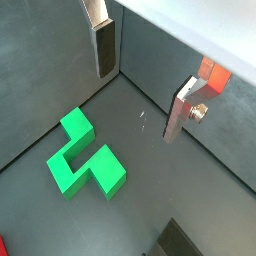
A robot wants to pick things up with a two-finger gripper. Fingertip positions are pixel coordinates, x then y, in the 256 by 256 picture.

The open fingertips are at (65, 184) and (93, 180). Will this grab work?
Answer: No

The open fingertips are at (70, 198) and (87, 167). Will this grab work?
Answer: No

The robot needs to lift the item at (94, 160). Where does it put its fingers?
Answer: [[53, 189], [76, 167]]

